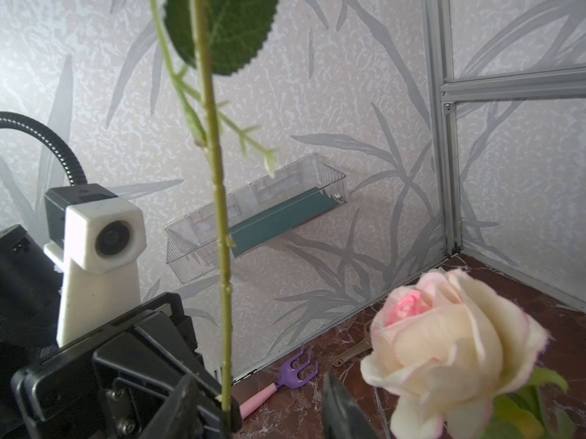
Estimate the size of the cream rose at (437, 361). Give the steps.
True size ≈ 7.4 cm
Endpoints: (394, 411), (496, 294)
Size in the image = sqrt((496 - 394)^2 + (411 - 294)^2) = 155 px
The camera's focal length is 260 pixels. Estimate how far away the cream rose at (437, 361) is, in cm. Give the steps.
Distance from the camera = focal length * true size / size in the image = 260 * 7.4 / 155 = 12.4 cm
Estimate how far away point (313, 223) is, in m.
0.640
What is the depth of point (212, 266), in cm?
61.7
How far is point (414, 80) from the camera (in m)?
0.565
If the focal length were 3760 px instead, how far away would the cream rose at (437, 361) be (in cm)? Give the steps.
Distance from the camera = focal length * true size / size in the image = 3760 * 7.4 / 155 = 179.5 cm
